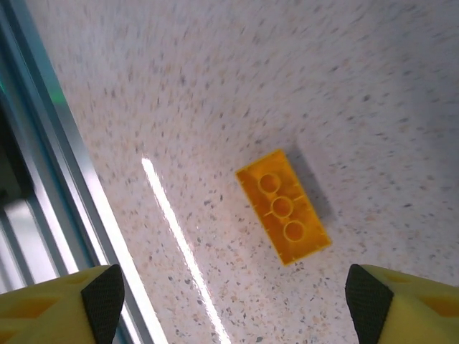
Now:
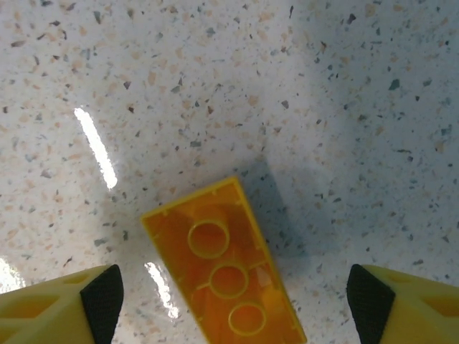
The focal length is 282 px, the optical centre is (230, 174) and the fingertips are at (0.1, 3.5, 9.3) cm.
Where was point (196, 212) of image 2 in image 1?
[262, 168]
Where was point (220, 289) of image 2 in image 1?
[278, 213]
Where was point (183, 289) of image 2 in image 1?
[258, 212]
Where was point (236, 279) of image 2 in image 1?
[286, 206]
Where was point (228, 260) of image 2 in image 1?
[281, 195]
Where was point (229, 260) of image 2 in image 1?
[281, 195]
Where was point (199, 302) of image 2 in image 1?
[267, 221]
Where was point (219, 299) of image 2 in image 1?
[278, 219]
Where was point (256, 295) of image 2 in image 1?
[298, 216]
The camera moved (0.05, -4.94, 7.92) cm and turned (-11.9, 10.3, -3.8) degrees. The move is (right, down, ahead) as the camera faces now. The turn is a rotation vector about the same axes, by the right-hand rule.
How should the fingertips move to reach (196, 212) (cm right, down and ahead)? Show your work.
Same point in image 1: (262, 168)
Lens distortion: small
Without the rotation = (262, 168) rotated by (11.9, -10.3, 3.8) degrees = (213, 109)
Shift in y = 109 − 212 = -103 px
Pixels from centre = 109 − 174 = -65 px
Depth = (focal length × move down − pixels from centre × move ahead) / shift = (282 × (-4.94) − (-65) × 7.92) / (-103) = (-1393.08 − (-514.8)) / (-103) = -878.28 / (-103) = 8.5 cm
Right of the camera = (x − centre x) × depth / focal length = (196 − 230) × 8.5 / 282 = -1.0 cm
Down from the camera = (y − centre y) × depth / focal length = (212 − 174) × 8.5 / 282 = 1.1 cm
From the fingertips = (right, down, depth) − fingertips = (-1.0, 1.1, 8.5) − (0.1, 3.5, 9.3) = (-1.1, -2.4, -0.8) cm
Would closing now pinch that exact spot? no
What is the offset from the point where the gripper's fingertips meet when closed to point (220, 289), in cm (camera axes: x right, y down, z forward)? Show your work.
Same point in image 1: (278, 213)
Lens distortion: small
Without the rotation = (278, 213) rotated by (11.9, -10.3, 3.8) degrees = (226, 155)
Shift in y = 155 − 289 = -134 px
Pixels from centre = 155 − 174 = -19 px
Depth = (focal length × move down − pixels from centre × move ahead) / shift = (282 × (-4.94) − (-19) × 7.92) / (-134) = (-1393.08 − (-150.48)) / (-134) = -1242.6 / (-134) = 9.3 cm
Right of the camera = (x − centre x) × depth / focal length = (220 − 230) × 9.3 / 282 = -0.3 cm
Down from the camera = (y − centre y) × depth / focal length = (289 − 174) × 9.3 / 282 = 3.8 cm
From the fingertips = (right, down, depth) − fingertips = (-0.3, 3.8, 9.3) − (0.1, 3.5, 9.3) = (-0.4, 0.3, 0.0) cm
Would closing now pinch that exact spot? yes
